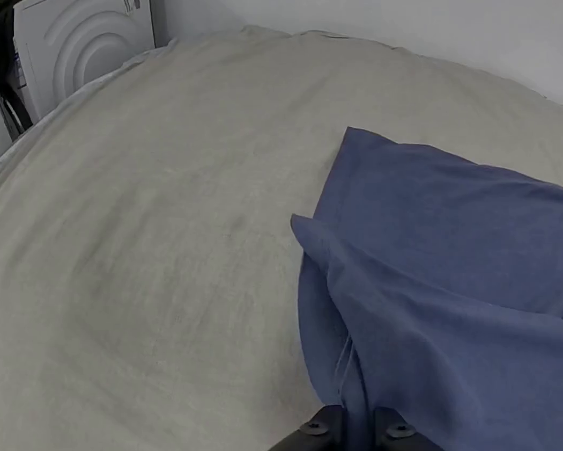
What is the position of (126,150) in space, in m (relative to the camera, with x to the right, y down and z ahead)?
(-0.238, -0.118, 0.429)

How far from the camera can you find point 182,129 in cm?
45.1

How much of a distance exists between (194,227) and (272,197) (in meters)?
0.086

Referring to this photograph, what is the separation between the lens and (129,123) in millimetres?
497

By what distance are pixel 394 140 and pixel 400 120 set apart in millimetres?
76

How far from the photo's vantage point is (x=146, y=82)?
66.8 cm

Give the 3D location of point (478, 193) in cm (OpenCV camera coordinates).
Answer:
(19.8, -4.0, 26.7)

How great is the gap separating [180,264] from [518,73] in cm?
105.6

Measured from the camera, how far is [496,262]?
21.3 centimetres

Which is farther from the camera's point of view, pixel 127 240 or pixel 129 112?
pixel 129 112

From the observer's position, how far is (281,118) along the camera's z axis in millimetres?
455

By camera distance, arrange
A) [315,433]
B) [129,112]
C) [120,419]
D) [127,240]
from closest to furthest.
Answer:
[315,433] < [120,419] < [127,240] < [129,112]

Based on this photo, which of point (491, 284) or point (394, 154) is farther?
point (394, 154)

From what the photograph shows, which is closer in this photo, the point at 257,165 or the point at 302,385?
the point at 302,385

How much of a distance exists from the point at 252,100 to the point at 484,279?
18.05 inches

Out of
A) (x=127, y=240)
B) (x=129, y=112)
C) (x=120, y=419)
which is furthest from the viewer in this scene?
(x=129, y=112)

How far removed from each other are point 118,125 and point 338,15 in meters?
0.740

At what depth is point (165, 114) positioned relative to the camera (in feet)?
1.653

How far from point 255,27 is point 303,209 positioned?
34.71 inches

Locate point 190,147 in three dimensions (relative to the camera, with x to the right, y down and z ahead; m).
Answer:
(-0.128, -0.107, 0.410)

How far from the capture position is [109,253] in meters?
0.289

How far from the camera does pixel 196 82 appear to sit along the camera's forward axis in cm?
61.2

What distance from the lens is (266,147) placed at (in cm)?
39.6
